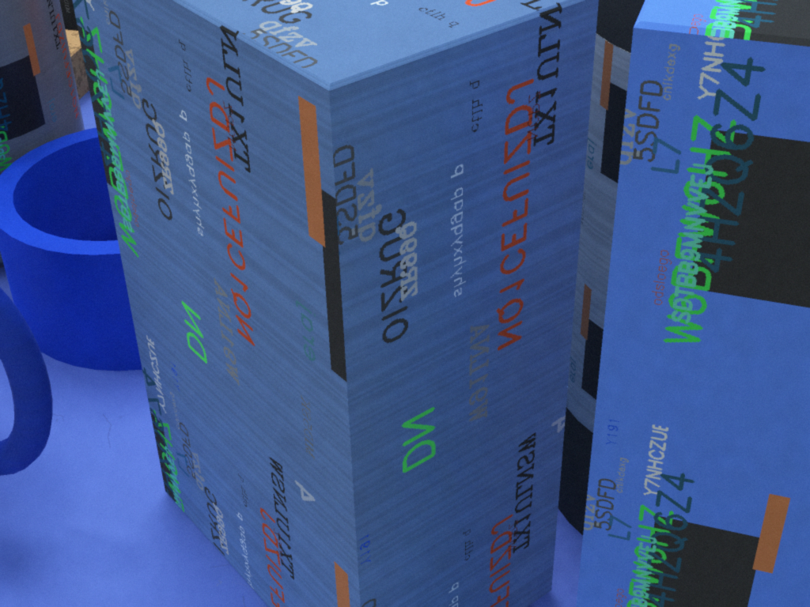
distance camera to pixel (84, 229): 47 centimeters
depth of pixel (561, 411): 29 centimeters
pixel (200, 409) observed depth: 31 centimeters
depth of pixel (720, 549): 23 centimeters
